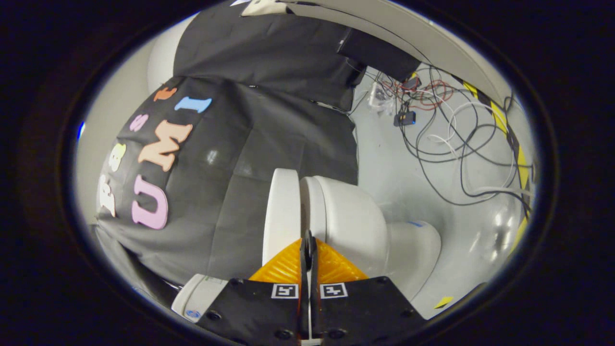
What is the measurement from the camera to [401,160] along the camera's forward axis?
0.535 meters

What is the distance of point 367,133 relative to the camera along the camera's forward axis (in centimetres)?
84.4

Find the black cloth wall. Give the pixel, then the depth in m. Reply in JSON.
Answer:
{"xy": [269, 143], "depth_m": 0.864}

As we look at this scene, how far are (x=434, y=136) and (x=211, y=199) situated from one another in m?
0.960

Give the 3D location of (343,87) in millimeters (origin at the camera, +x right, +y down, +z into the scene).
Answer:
(257, -827, 1023)

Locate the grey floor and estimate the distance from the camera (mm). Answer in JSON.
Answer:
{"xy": [432, 192], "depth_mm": 369}

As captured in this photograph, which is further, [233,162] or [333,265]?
[233,162]

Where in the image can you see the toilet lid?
[283, 211]

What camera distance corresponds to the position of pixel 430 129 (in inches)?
15.37

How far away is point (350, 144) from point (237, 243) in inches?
36.07

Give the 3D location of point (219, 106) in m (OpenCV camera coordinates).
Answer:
(-0.616, -0.568, 0.829)

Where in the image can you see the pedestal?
[415,250]

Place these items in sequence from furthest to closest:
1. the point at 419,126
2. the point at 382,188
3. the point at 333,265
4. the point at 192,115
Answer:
the point at 192,115, the point at 382,188, the point at 419,126, the point at 333,265

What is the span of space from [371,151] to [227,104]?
99.5 centimetres

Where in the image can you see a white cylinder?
(197, 298)

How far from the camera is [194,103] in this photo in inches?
29.89

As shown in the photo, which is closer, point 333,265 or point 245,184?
point 333,265

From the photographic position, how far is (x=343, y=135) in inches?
39.22

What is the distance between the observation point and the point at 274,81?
0.950m

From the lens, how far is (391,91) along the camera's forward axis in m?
0.595

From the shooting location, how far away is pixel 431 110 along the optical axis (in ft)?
1.226

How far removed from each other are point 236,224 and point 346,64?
139.9 cm
